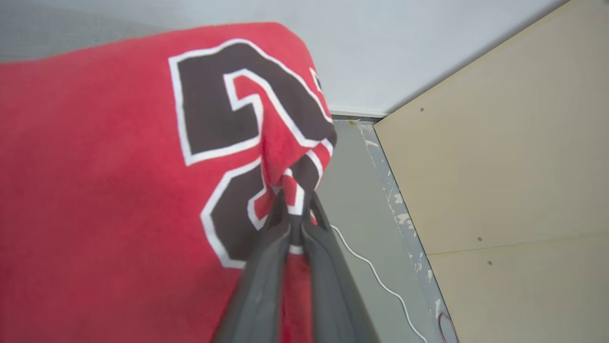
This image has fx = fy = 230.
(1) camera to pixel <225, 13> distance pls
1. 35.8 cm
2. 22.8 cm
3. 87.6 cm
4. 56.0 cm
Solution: 1
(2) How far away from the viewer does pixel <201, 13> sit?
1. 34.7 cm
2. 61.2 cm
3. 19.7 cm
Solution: 1
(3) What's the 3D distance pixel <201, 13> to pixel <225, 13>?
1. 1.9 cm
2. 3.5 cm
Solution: 2
